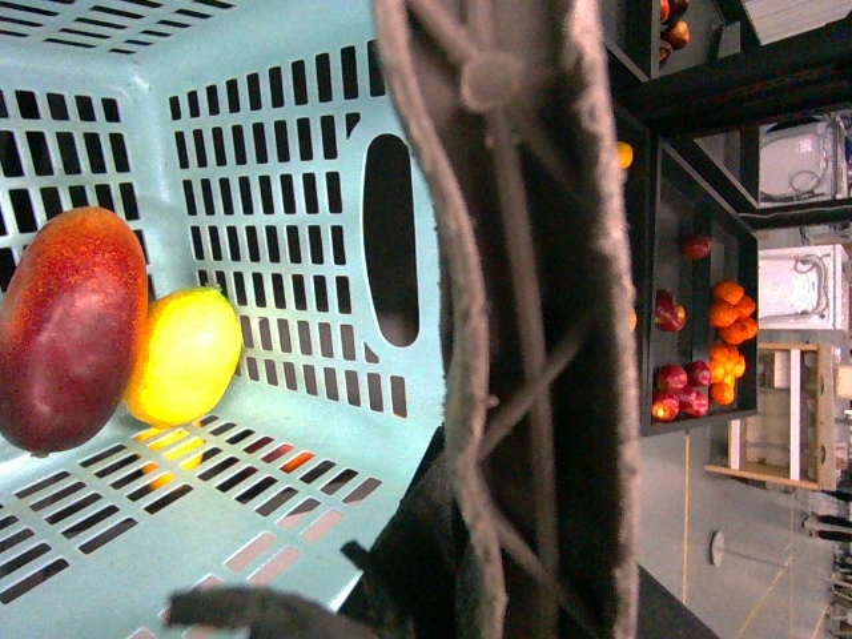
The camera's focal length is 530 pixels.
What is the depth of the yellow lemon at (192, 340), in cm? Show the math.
Real span ≈ 8.0 cm
Endpoints: (169, 424), (208, 287)
Apparent span = √((208 - 169)² + (424 - 287)²) = 142 px
Depth = focal length × real span / apparent span = 530 × 8.0 / 142 = 29.9 cm
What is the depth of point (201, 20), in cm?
24.6
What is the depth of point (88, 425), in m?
0.242
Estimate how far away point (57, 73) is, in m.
0.262
